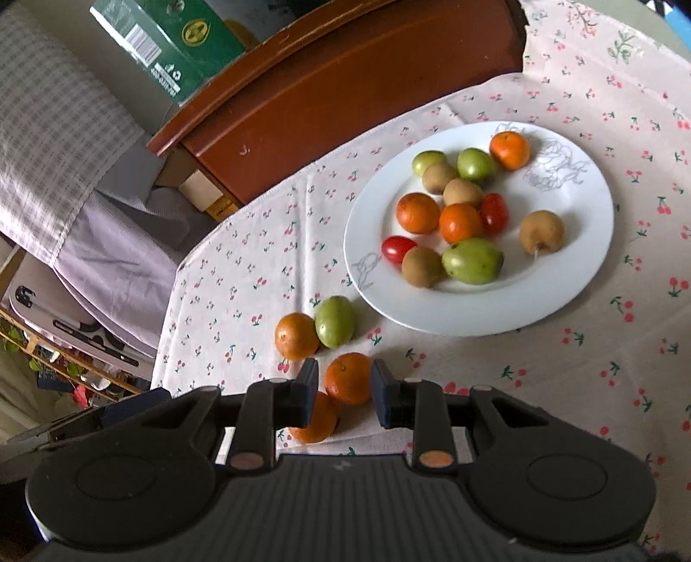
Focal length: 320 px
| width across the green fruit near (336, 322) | 2.9cm |
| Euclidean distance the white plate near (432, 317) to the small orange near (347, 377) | 6.0cm |
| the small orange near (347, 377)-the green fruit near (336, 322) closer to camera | The small orange |
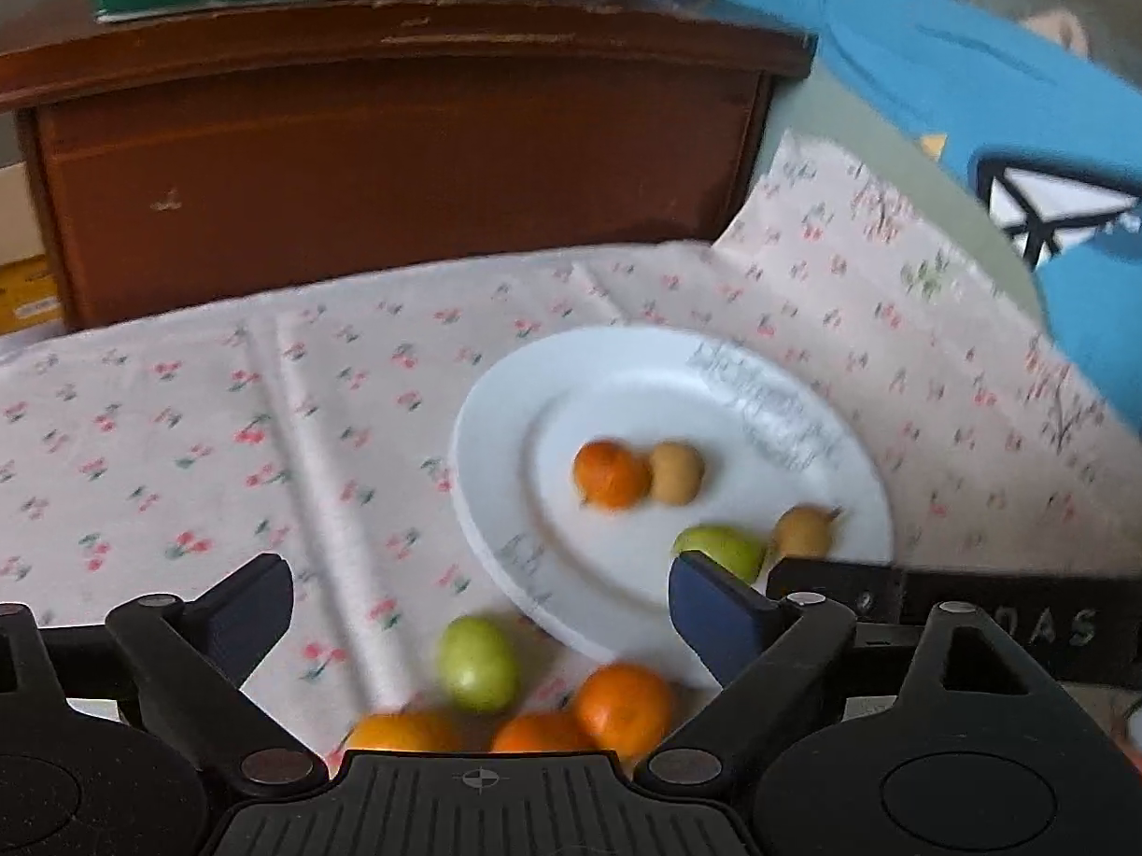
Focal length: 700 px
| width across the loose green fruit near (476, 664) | 2.8cm |
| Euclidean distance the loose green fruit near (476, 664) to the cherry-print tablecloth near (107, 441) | 20.4cm |
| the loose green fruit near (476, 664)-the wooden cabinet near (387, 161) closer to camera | The loose green fruit |
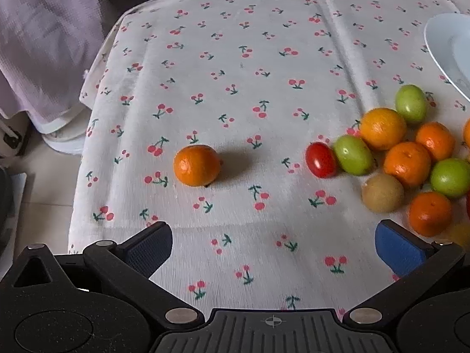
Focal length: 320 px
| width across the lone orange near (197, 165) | 3.2cm |
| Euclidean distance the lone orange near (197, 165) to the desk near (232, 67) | 12.3cm |
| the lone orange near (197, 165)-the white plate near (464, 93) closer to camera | The lone orange |
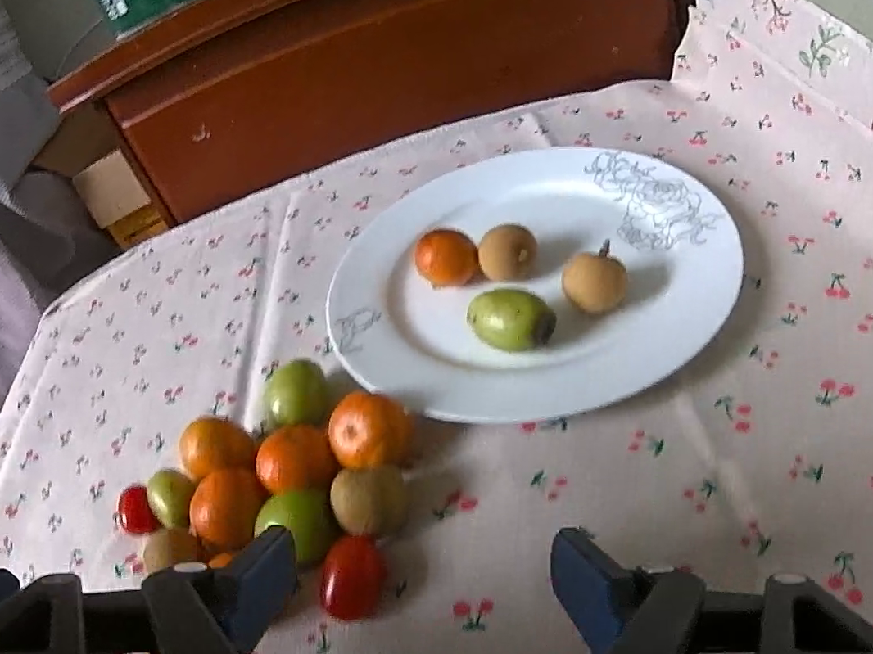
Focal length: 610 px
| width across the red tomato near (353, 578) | 2.2cm |
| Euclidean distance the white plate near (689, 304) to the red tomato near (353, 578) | 17.5cm |
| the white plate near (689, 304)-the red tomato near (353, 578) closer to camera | The red tomato |
